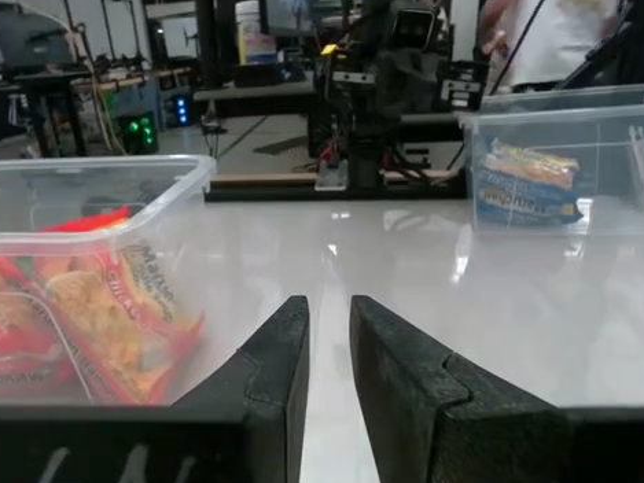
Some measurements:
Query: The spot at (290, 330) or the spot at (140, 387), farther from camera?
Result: spot at (140, 387)
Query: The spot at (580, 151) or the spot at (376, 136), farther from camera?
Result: spot at (376, 136)
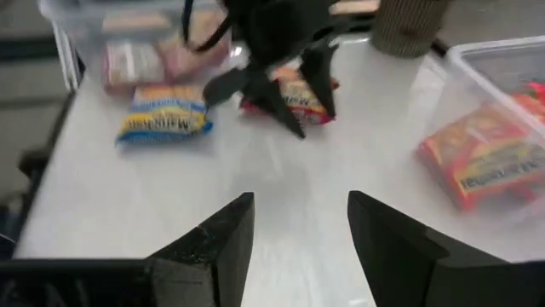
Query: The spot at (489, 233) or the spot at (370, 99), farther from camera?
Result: spot at (370, 99)
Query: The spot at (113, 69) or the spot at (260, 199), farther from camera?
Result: spot at (113, 69)
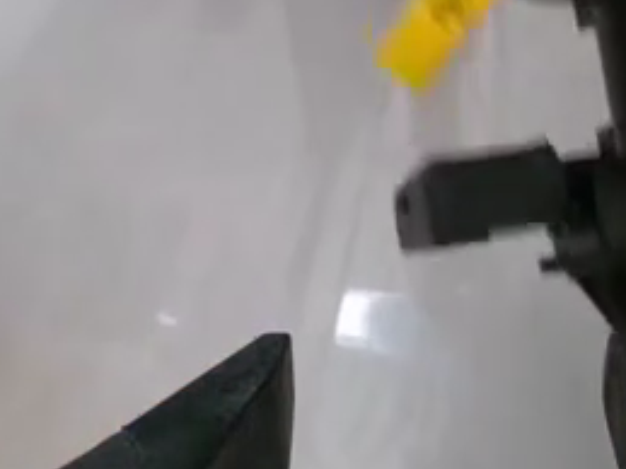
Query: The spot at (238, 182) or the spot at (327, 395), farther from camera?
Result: spot at (238, 182)
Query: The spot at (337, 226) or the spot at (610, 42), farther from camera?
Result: spot at (337, 226)
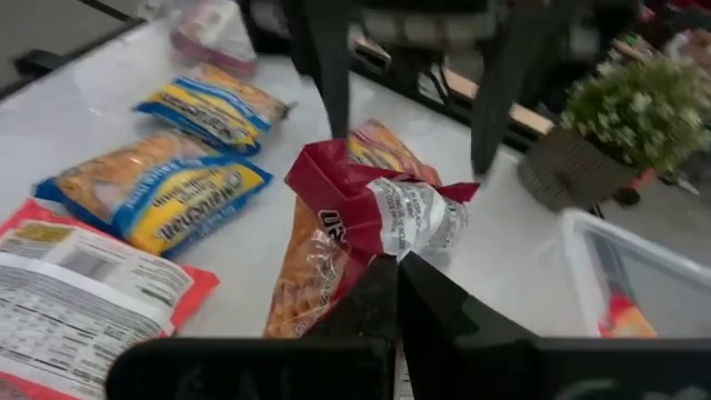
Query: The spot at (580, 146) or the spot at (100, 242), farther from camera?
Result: spot at (580, 146)
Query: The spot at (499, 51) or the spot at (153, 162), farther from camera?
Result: spot at (153, 162)
